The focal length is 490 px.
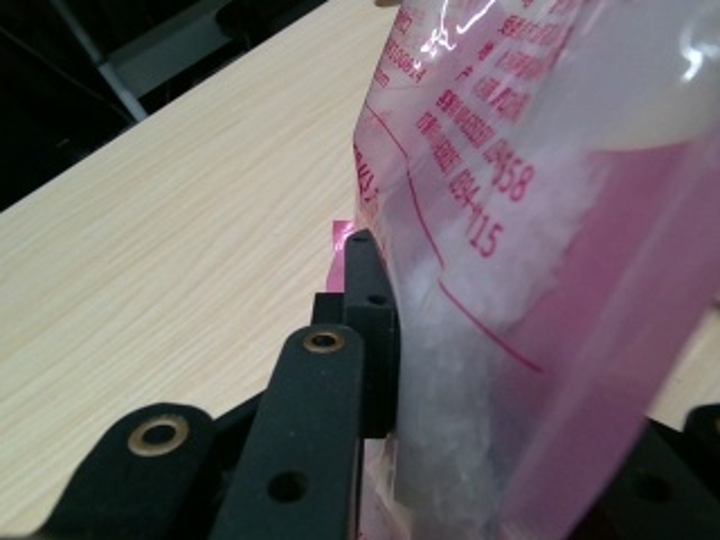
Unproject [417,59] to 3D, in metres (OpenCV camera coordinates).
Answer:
(0.014, -0.050, 0.115)

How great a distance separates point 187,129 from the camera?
41.3 centimetres

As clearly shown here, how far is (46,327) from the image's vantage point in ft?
0.976

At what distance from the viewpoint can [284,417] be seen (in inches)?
2.40

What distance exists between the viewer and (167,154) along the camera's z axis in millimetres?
396

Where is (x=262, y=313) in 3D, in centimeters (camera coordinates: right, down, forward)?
(-5.0, 2.2, 24.9)

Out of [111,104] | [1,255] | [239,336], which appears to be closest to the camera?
[239,336]

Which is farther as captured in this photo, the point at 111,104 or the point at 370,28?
the point at 111,104

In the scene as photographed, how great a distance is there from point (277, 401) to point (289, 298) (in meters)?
0.189

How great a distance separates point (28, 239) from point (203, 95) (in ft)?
0.630

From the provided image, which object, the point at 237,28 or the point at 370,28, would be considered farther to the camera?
the point at 237,28

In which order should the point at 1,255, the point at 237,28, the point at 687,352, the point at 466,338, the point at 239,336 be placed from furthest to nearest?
the point at 237,28, the point at 1,255, the point at 239,336, the point at 687,352, the point at 466,338

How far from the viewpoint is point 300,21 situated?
19.58 inches

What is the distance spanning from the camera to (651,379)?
53mm

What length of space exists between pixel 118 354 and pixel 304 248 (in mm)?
116

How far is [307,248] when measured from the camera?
0.270 metres

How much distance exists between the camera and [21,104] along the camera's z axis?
52.54 inches

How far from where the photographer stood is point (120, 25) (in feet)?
4.725

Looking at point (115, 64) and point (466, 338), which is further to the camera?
point (115, 64)

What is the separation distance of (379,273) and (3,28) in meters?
1.645

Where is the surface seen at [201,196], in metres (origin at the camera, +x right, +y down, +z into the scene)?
(-0.110, -0.051, 0.339)

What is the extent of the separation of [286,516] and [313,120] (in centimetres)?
33.9
